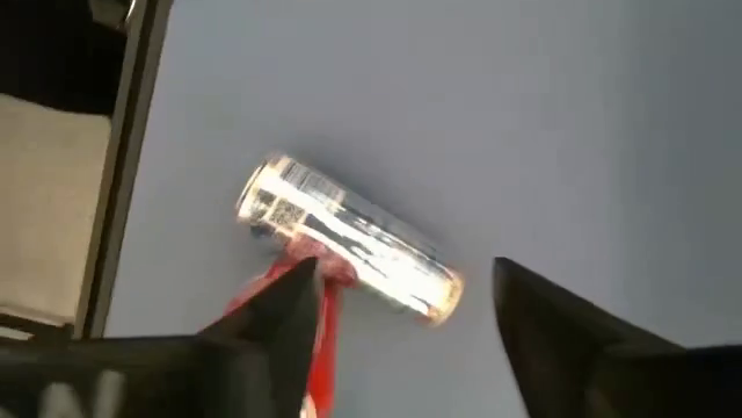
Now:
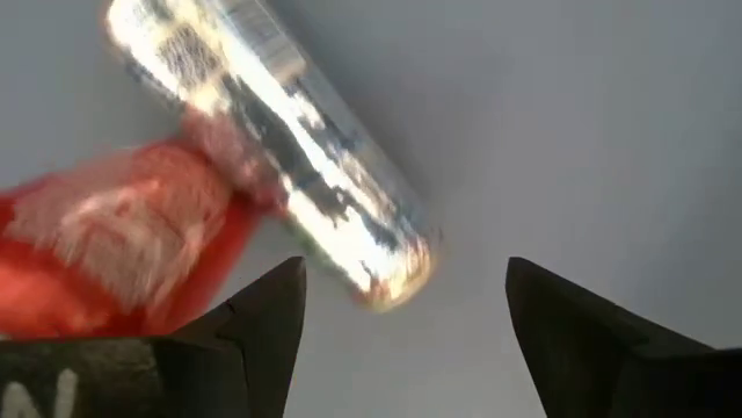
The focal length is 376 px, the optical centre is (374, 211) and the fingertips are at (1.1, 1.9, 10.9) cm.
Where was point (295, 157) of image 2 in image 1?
[355, 247]
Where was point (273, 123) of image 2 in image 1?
[336, 232]
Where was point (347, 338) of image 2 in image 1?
[420, 355]
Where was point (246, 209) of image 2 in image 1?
[333, 286]
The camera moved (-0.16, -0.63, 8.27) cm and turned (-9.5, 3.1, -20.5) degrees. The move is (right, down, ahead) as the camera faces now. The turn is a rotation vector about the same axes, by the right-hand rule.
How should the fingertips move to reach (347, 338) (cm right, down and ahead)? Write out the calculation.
Match in image 1: (420, 355)
Lens distortion: small
Without the rotation = (420, 355) rotated by (9.5, -3.1, 20.5) degrees = (358, 291)
Parallax in y = 291 - 338 = -47 px
Pixels from centre = 291 - 211 = 80 px
Depth = (focal length * move down - pixels from centre * move ahead) / parallax = (376 * (-0.63) - 80 * 8.27) / (-47) = (-236.88 - 661.6) / (-47) = -898.48 / (-47) = 19.1 cm
Right of the camera = (x - centre x) * depth / focal length = (347 - 374) * 19.1 / 376 = -1.4 cm
Down from the camera = (y - centre y) * depth / focal length = (338 - 211) * 19.1 / 376 = 6.5 cm
From the fingertips = (right, down, depth) - fingertips = (-1.4, 6.5, 19.1) - (1.1, 1.9, 10.9) = (-2.5, 4.6, 8.2) cm
Is that point where the fingertips would close? no
